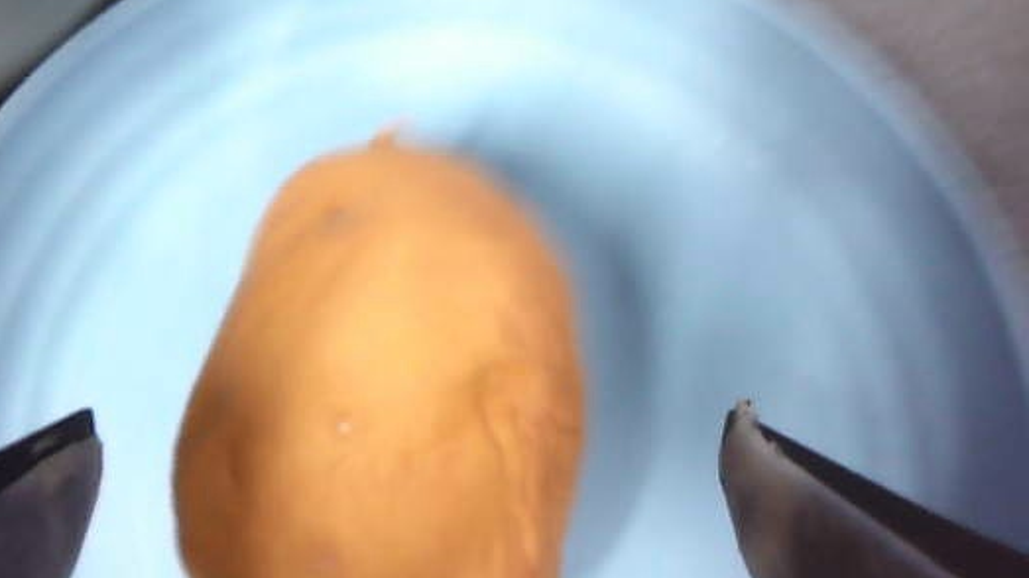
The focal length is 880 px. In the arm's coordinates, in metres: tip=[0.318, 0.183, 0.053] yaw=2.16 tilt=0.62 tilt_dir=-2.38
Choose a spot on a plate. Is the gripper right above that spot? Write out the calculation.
Plate: pixel (715, 146)
Spot straight below the gripper: (414, 433)
Error right in the image ≈ 0.053 m
Error up in the image ≈ 0.056 m
Image right, in the arm's axes = (cos(yaw), sin(yaw)) = (cos(2.16), sin(2.16)) = (-0.556, 0.831)
Image up, in the arm's axes = (-sin(yaw), cos(yaw)) = (-0.831, -0.556)
Move = error right * image right + error up * image up = 0.053 * (-0.556, 0.831) + 0.056 * (-0.831, -0.556) = (-0.076, 0.013) m
New position = tip + move = (0.318, 0.183) + (-0.076, 0.013) = (0.242, 0.196) m
Length of the move = sqrt((-0.076)^2 + 0.013^2) = 0.077 m
Lined up (within 0.02 m)? 0.077 >= 0.02, so no
